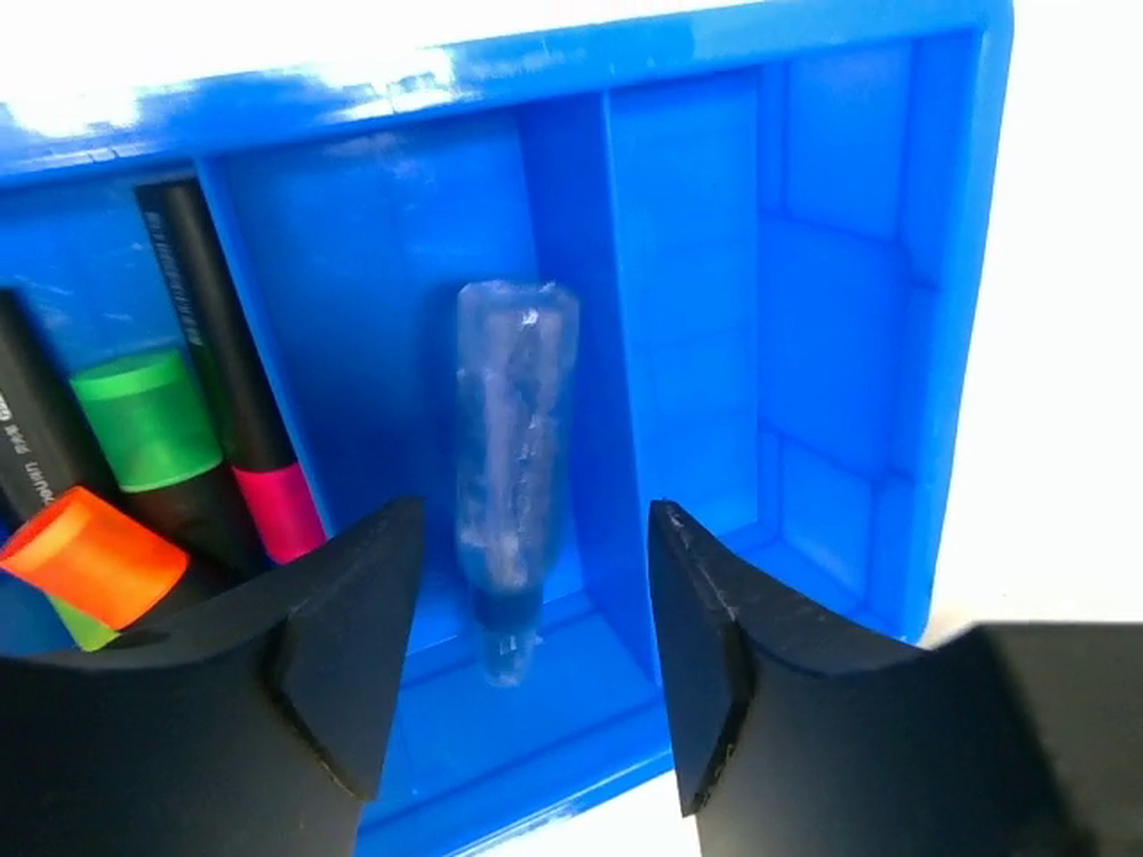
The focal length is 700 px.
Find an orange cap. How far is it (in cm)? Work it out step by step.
Position in the image: (81, 552)
Endpoints: (67, 600), (123, 513)
Size in pixels = sqrt((123 - 67)^2 + (600 - 513)^2) = 103 px
Real size ≈ 2.5 cm
Distance from the camera = focal length * real size / size in pixels = 700 * 2.5 / 103 = 17.0 cm
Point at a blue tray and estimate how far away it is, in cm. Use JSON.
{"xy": [752, 183], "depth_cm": 23.4}
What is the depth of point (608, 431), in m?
0.205
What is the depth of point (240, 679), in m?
0.065
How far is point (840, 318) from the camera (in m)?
0.217
